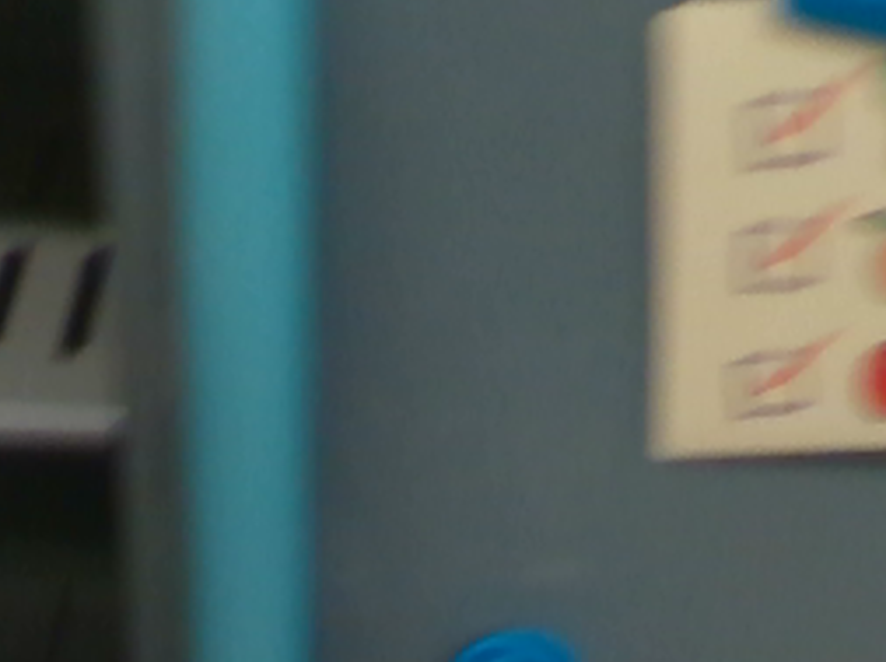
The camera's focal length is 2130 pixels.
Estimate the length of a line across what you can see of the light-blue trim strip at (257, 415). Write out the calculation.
Physical size ≈ 2.0 cm
Opposite edges: (183, 415), (313, 415)
Size in pixels = 313 − 183 = 130 px
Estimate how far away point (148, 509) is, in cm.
35.5
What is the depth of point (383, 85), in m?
0.324
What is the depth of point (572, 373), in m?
0.349
